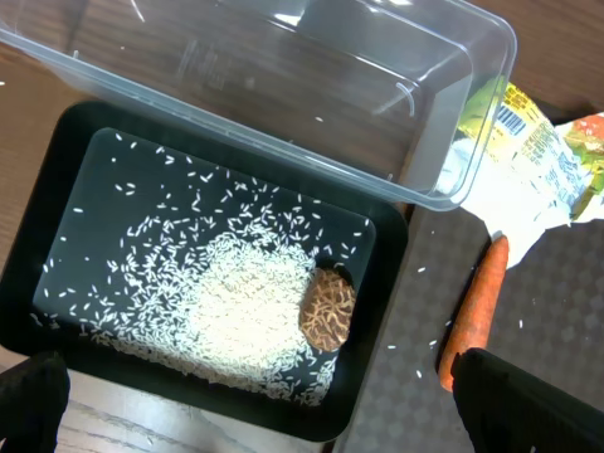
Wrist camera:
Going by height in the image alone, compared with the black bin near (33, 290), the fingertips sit lower.
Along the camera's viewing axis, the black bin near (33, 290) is 0.317 m out.
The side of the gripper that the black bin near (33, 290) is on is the left.
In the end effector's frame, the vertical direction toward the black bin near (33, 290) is down.
